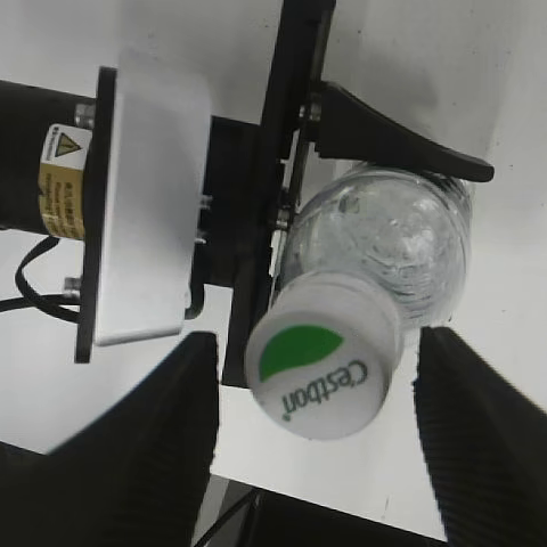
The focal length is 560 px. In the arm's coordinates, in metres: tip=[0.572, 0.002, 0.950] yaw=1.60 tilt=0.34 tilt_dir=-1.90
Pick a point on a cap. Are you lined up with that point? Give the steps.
Cap: at (318, 372)
Spot straight below the gripper: (320, 368)
Error right in the picture ≈ 0.000 m
Error up in the picture ≈ 0.000 m
Picture right, in the arm's axes = (cos(yaw), sin(yaw)) = (cos(1.60), sin(1.60)) = (-0.029, 1.000)
Picture up, in the arm's axes = (-sin(yaw), cos(yaw)) = (-1.000, -0.029)
Move = error right * picture right + error up * picture up = 0.000 * (-0.029, 1.000) + 0.000 * (-1.000, -0.029) = (0.000, 0.000) m
Target = tip + move = (0.572, 0.002) + (0.000, 0.000) = (0.572, 0.002) m
Distance to move = sqrt(0.000^2 + 0.000^2) = 0.000 m
Lined up (within 0.02 m)? 0.000 < 0.02, so yes
